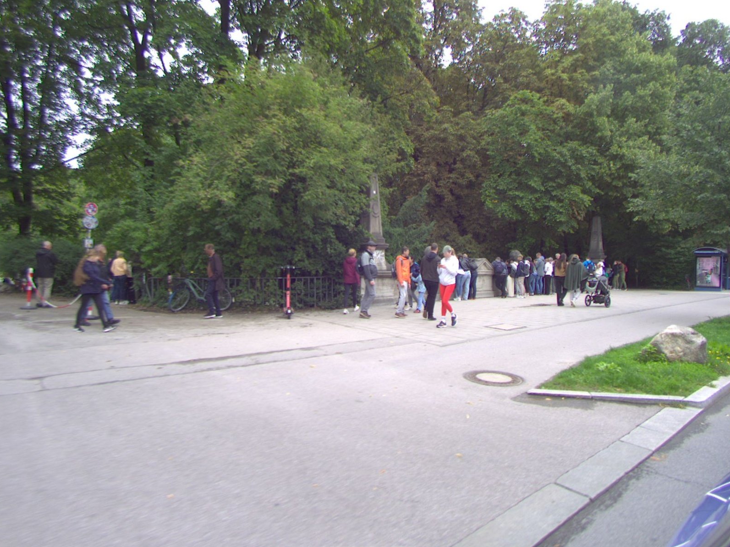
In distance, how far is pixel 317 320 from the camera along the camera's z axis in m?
10.3

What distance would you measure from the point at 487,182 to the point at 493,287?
8.48m

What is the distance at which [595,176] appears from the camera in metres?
25.8

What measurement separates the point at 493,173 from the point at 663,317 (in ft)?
47.7

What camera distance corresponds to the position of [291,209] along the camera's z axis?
14813 millimetres

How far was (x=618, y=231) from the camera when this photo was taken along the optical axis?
34.4 meters

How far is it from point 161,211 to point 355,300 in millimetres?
5867

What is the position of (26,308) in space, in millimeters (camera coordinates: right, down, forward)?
(-8451, 832, 11181)

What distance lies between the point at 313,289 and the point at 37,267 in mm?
7234

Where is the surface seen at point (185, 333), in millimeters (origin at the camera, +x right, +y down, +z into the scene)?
(-3268, 1050, 8237)

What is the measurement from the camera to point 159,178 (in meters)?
14.1

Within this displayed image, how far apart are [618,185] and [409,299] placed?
60.4ft

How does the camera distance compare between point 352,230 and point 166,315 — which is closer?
point 166,315

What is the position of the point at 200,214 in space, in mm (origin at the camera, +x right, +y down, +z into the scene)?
(-4474, -1537, 12287)

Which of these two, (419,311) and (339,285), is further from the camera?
(339,285)

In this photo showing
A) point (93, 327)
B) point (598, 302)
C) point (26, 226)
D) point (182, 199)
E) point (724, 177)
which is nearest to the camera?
point (93, 327)

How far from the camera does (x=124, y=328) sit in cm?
858

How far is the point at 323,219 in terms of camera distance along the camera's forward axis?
12.7m

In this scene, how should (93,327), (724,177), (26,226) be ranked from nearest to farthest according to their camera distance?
(93,327) → (724,177) → (26,226)

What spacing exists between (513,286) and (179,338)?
1479cm

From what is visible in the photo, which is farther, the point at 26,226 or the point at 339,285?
the point at 26,226

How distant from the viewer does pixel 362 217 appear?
14568mm

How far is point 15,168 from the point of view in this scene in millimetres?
20523
